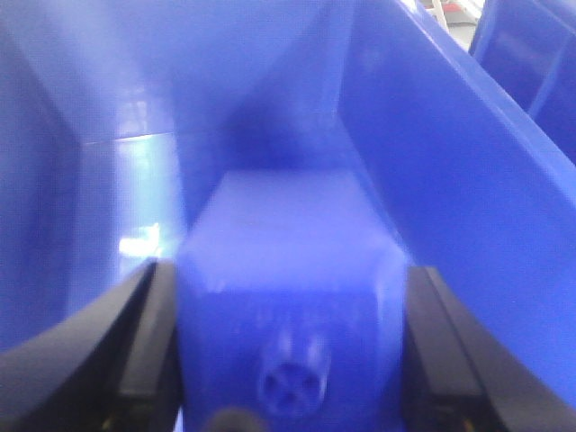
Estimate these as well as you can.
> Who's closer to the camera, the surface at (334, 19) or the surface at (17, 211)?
the surface at (17, 211)
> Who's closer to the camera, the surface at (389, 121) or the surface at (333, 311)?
the surface at (333, 311)
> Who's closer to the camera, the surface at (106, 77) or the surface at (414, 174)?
the surface at (414, 174)
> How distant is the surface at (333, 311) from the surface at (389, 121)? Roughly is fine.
0.33m
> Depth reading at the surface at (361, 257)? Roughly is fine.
0.08m
